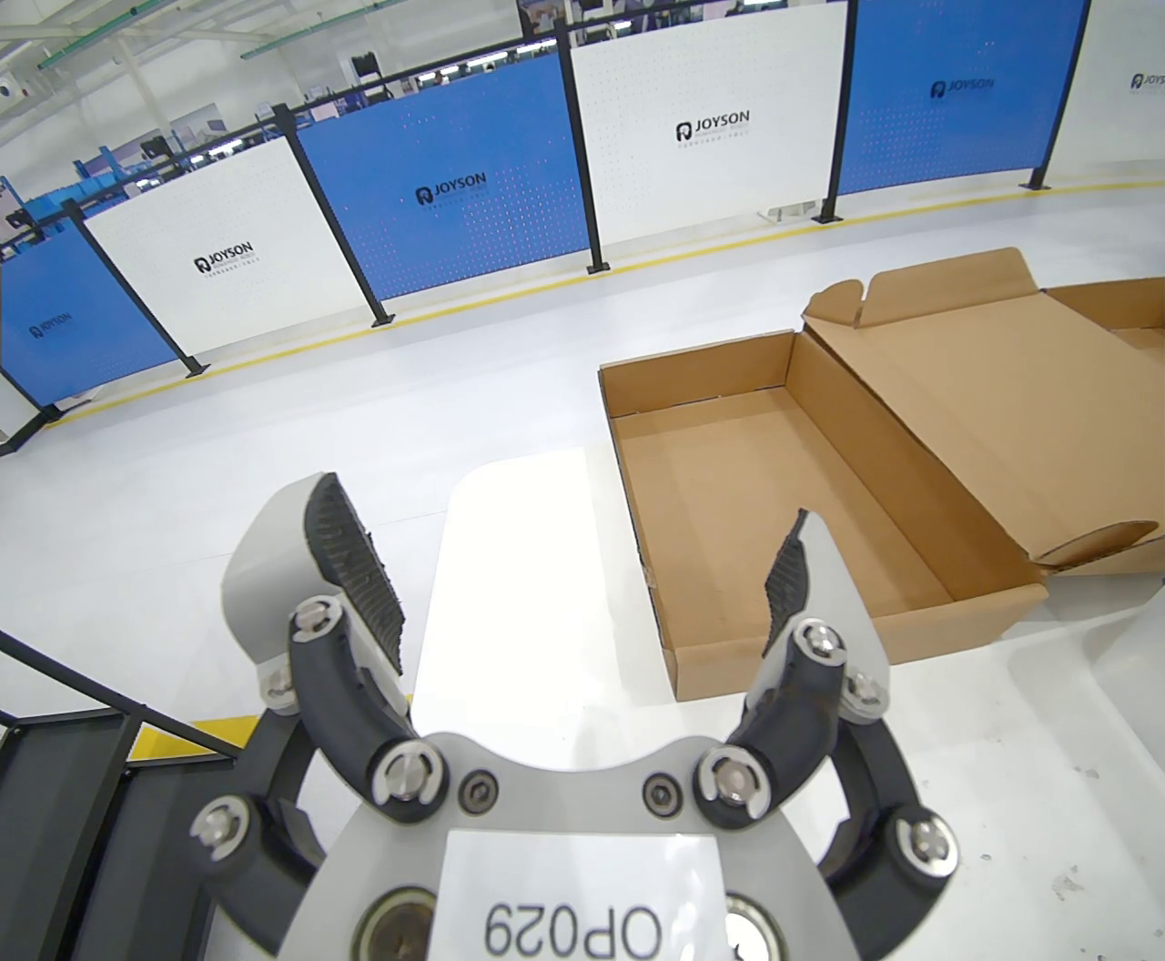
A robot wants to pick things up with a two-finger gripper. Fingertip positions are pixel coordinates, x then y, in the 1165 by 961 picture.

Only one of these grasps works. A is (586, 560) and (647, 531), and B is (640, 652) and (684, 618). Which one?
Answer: B

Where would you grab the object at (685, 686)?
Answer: [[633, 609], [673, 588]]

